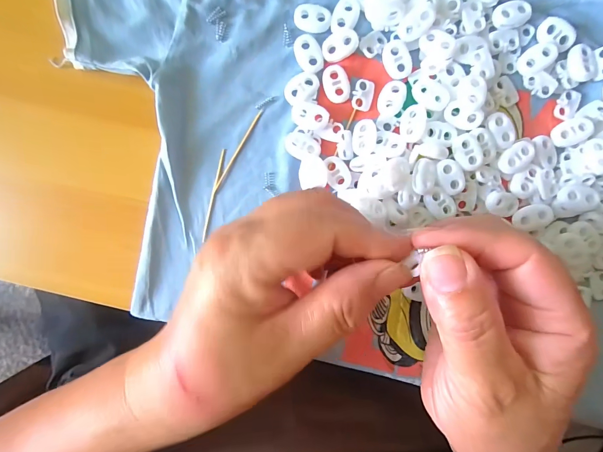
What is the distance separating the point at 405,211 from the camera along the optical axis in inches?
8.05

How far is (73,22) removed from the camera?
0.666 feet

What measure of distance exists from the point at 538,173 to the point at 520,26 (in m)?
0.09

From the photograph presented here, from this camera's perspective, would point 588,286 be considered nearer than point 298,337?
No

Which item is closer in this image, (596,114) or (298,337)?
(298,337)

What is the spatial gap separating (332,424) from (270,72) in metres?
0.22

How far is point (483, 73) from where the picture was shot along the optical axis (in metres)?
0.20

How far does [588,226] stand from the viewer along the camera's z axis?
204mm

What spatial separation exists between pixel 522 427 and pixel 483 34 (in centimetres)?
20.9

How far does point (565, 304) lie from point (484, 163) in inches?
4.27

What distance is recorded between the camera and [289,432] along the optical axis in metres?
0.20

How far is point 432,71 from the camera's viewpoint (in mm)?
206

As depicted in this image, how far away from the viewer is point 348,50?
204mm

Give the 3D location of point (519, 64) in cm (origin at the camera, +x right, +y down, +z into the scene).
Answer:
(13.3, -9.8, 20.6)

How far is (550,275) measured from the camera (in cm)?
12.3

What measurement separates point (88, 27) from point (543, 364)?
0.29 meters

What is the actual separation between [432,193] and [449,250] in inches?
3.49

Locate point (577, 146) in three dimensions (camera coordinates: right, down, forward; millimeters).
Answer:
(169, -49, 207)

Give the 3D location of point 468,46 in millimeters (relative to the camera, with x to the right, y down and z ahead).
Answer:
(99, -107, 201)

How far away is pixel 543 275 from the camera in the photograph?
12.3 centimetres

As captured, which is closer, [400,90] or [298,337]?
[298,337]
